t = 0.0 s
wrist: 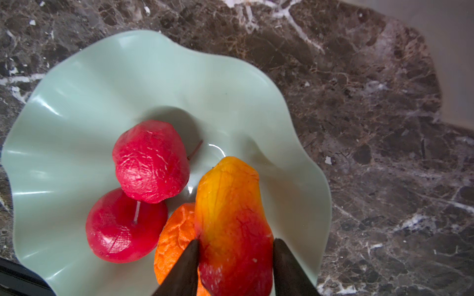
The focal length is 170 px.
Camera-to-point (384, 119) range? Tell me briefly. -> Estimated at 15.2 centimetres.
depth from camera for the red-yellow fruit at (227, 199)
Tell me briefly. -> About 8.6 centimetres from the camera.
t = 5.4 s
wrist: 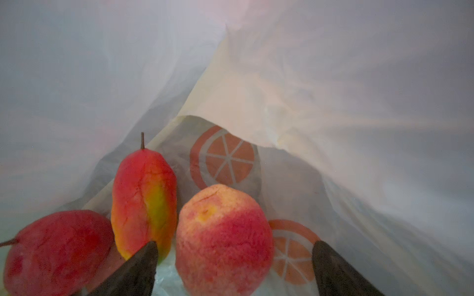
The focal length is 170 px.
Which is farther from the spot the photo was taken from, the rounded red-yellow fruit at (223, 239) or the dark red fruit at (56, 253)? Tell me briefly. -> That would be the dark red fruit.
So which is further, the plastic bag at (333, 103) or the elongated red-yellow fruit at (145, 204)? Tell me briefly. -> The plastic bag is more distant.
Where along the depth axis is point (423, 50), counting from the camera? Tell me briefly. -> 14.5 centimetres or so.
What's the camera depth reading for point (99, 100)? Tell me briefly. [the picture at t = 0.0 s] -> Roughly 11.8 centimetres.
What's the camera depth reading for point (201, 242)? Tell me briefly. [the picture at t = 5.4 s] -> 9.2 centimetres.
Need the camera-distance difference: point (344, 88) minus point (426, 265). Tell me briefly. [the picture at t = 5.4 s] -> 4.9 centimetres, approximately.
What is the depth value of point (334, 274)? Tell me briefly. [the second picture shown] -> I'd say 7.4 centimetres.
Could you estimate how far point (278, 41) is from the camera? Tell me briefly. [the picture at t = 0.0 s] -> Close to 14.9 centimetres.
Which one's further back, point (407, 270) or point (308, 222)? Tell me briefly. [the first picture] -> Point (407, 270) is further away.
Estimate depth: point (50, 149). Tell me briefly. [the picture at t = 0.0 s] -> 12.0 centimetres.
